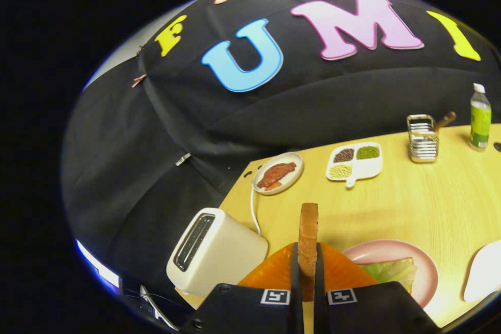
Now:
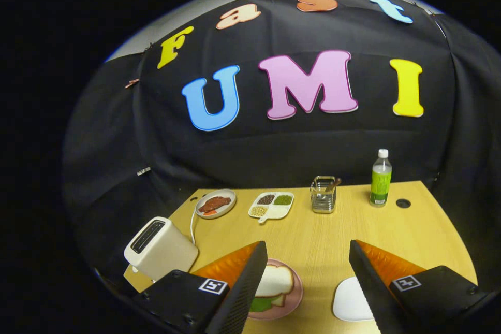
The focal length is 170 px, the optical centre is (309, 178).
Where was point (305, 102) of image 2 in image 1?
[365, 39]
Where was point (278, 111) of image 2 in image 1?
[335, 50]
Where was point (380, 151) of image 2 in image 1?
[476, 85]
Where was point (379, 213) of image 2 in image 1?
[485, 159]
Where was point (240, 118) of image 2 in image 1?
[287, 65]
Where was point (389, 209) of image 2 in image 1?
[492, 155]
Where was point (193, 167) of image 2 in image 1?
[240, 137]
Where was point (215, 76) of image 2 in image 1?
[238, 34]
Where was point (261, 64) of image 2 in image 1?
[294, 11]
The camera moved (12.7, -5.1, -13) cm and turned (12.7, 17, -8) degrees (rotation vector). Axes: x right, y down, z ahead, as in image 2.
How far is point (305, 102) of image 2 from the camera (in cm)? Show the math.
In image 1: (365, 39)
Lens distortion: too large to triangulate
Depth by eye ≈ 58.5 cm
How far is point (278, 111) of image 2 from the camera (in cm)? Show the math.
In image 1: (335, 50)
Lens distortion: too large to triangulate
Depth by eye ≈ 60.3 cm
